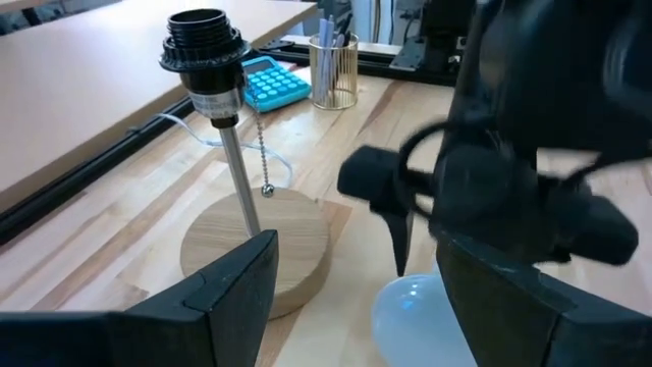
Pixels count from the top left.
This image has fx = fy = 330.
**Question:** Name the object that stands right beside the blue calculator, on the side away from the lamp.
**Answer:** A gold pen holder

**Question:** How far are you from the wooden disc at pixel (302, 243)? Measure from the fingertips. In inches, please. Format: JSON
**Answer:** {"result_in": 7.8}

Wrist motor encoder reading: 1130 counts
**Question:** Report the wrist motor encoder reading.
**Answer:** 1130 counts

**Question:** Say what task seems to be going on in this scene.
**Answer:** Putting a bulb in a lamp

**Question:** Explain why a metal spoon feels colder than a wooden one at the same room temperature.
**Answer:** Metal conducts heat away from your hand faster than wood does.

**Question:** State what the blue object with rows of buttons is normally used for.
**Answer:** Doing arithmetic

